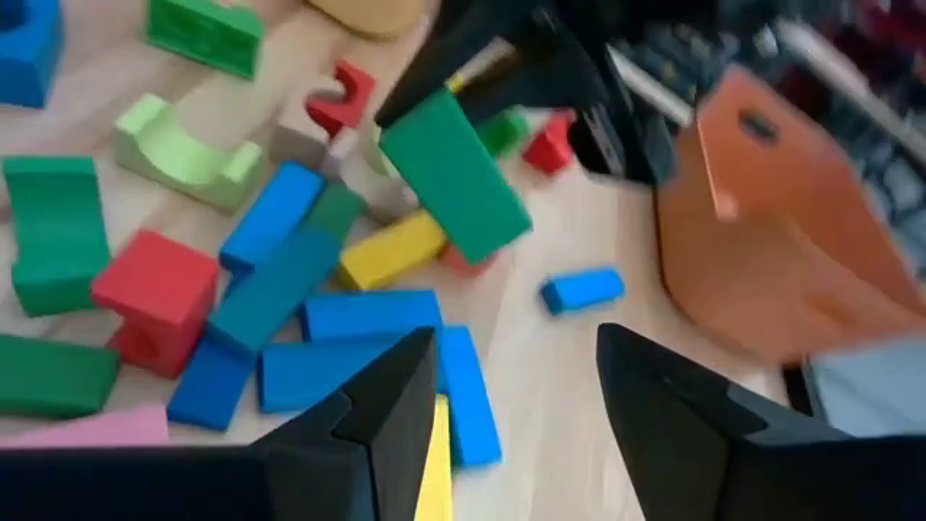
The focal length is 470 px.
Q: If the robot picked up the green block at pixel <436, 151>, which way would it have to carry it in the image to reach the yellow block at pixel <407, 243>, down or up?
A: down
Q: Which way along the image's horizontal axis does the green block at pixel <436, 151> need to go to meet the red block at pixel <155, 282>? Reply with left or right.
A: left
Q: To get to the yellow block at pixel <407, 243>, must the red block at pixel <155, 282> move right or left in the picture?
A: right
